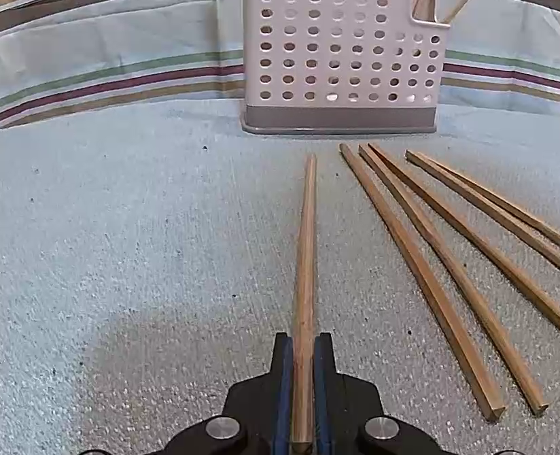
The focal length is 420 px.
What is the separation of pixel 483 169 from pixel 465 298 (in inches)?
6.53

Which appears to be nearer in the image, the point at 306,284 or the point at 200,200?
the point at 306,284

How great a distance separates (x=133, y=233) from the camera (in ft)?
0.718

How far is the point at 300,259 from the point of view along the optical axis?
0.631 ft

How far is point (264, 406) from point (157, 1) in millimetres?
527

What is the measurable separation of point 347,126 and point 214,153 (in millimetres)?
122

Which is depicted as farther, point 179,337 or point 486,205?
point 486,205

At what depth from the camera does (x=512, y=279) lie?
7.29 inches

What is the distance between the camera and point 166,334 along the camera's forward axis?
0.157m

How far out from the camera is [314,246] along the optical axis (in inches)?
8.20

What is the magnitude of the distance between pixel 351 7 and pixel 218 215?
20.5cm

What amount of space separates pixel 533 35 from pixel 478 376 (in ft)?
1.964

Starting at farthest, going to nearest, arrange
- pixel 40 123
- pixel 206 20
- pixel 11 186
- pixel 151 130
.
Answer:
pixel 206 20 → pixel 40 123 → pixel 151 130 → pixel 11 186

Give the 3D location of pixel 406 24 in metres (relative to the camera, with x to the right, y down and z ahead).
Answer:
(0.104, -0.173, 0.315)

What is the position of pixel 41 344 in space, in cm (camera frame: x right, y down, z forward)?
(-9.9, 4.7, 14.8)

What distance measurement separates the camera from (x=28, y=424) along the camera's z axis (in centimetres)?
11.6

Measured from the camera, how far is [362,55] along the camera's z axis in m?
0.327

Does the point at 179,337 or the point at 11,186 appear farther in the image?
the point at 11,186

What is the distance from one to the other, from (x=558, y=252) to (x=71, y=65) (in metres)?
0.587

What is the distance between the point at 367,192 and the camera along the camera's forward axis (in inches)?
10.19

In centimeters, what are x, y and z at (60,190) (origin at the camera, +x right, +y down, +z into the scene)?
(-15.4, -2.7, 26.5)

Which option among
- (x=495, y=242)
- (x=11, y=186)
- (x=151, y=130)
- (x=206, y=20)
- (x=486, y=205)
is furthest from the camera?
(x=206, y=20)

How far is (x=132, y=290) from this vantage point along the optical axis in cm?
17.9
